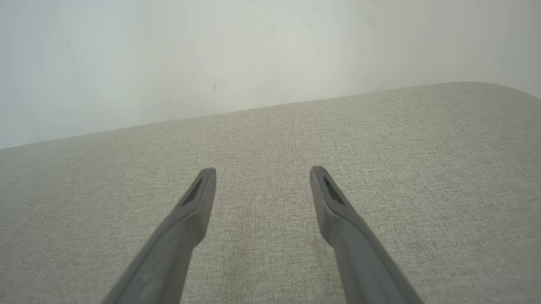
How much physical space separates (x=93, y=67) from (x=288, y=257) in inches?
22.68

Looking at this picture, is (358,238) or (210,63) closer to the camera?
(358,238)

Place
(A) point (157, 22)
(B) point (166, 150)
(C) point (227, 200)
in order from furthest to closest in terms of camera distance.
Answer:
(A) point (157, 22)
(B) point (166, 150)
(C) point (227, 200)

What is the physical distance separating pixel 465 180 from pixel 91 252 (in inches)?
11.10

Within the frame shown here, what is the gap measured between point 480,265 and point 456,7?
520 millimetres

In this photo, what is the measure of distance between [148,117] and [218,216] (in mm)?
470

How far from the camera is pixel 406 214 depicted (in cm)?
15.2

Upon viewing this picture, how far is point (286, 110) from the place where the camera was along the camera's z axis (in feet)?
1.11

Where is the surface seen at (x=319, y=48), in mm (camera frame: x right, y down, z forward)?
(99, -206, 477)

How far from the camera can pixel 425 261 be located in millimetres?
126

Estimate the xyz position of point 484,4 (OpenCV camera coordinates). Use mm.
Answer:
(406, -282, 433)

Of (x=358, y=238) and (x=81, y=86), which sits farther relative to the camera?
(x=81, y=86)

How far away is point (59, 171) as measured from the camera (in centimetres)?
26.0

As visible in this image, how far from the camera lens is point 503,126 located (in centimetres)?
23.0

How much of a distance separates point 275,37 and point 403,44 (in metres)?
0.26

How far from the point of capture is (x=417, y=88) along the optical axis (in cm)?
36.9

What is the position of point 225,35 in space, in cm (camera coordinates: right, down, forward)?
(-8.6, -22.6, 46.5)

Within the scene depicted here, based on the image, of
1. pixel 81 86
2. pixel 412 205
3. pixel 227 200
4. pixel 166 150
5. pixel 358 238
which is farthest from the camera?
pixel 81 86

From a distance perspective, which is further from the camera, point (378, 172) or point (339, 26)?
point (339, 26)

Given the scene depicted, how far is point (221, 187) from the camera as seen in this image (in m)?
0.20

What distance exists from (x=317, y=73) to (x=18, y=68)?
64.7cm

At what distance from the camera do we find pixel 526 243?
0.13 m

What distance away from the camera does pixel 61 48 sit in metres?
0.47
